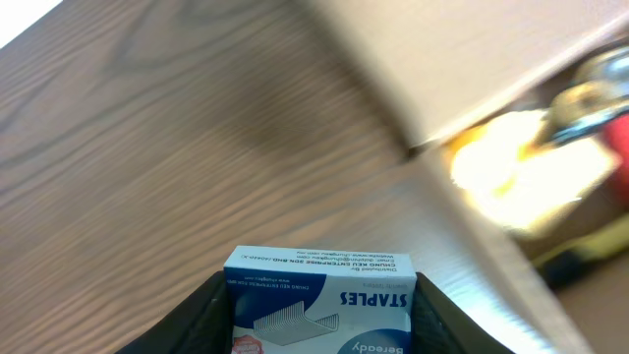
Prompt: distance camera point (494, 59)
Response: 25.6 cm

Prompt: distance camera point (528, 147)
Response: 23.2 cm

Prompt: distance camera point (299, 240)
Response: 27.2 cm

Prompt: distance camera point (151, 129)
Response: 30.2 cm

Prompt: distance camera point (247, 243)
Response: 27.9 cm

